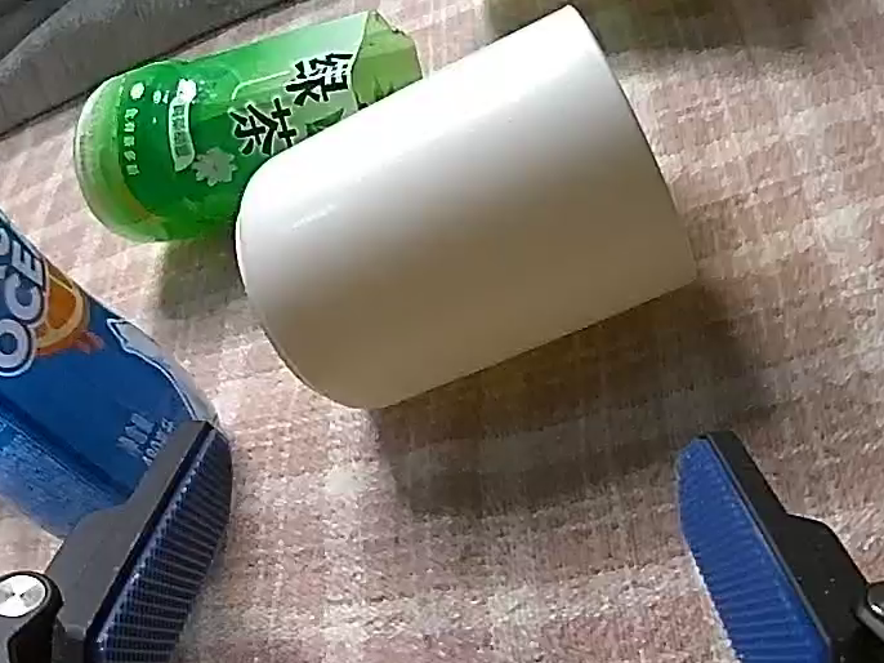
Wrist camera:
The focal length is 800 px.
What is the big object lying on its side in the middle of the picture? A plain white cylinder, like a cup
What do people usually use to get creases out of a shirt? An iron
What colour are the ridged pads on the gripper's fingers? The ridged pads are blue.
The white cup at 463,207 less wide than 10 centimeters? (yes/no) Yes
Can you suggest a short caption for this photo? A gripper reaches towards drinks containers and a smooth cylinder lying on checked fabric.
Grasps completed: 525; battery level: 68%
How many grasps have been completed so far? 525 grasps
